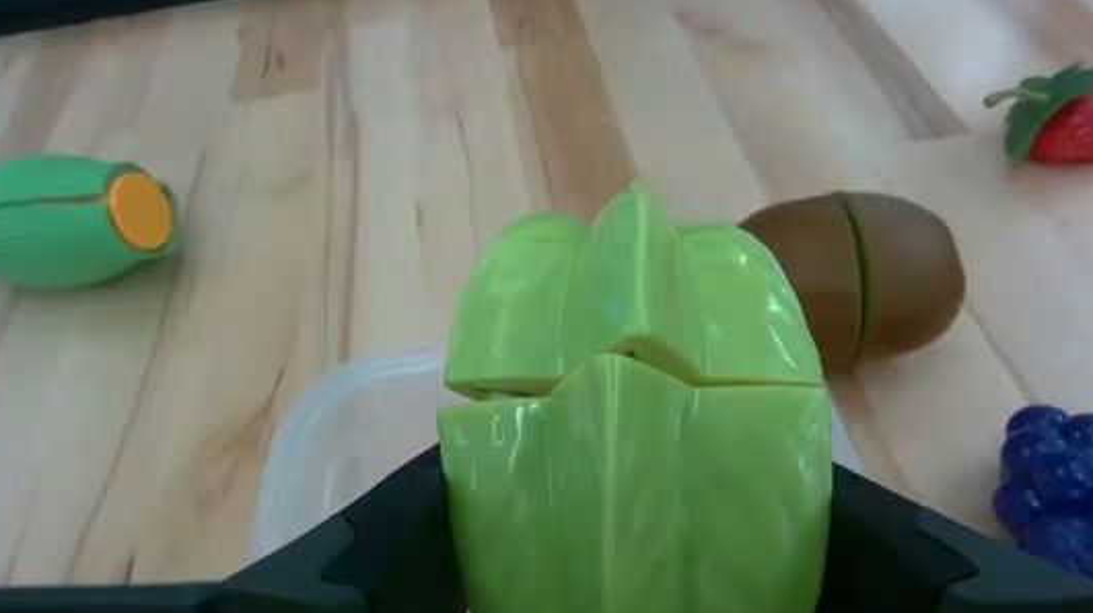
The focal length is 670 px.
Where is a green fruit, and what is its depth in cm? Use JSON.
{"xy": [48, 221], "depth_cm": 22.7}
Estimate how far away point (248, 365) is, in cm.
22.8
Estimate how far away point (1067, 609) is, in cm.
4.5
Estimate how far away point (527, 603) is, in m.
0.075
